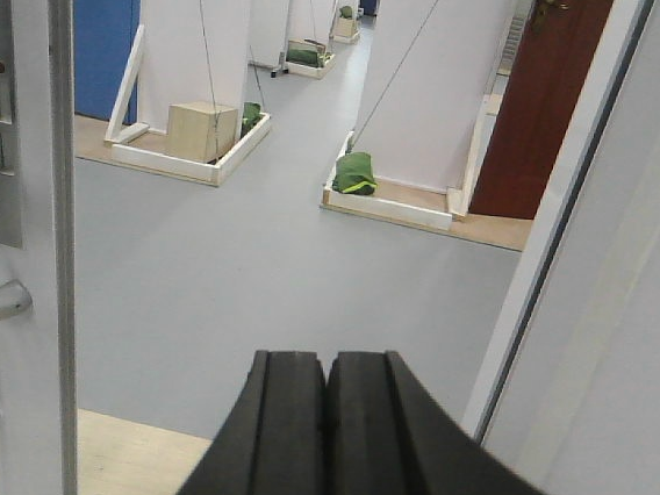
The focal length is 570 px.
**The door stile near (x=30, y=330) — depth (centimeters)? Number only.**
58.2

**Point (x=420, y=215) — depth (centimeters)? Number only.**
270.0

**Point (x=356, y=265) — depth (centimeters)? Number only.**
227.4

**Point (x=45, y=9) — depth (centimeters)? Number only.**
45.9

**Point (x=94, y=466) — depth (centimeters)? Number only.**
120.7

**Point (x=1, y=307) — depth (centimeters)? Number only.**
53.5

